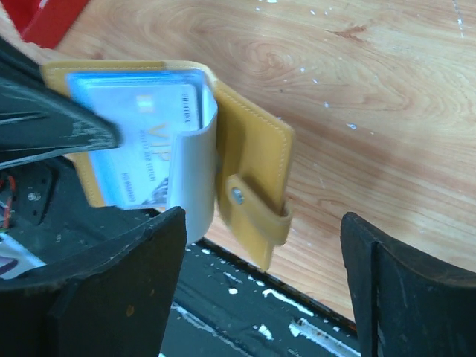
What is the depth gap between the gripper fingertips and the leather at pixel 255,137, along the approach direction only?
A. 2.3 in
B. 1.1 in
B. 1.1 in
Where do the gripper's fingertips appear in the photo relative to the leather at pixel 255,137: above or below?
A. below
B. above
A. below
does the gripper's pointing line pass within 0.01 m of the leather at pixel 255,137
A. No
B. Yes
A. No
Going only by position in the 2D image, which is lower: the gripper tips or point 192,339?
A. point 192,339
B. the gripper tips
A. point 192,339
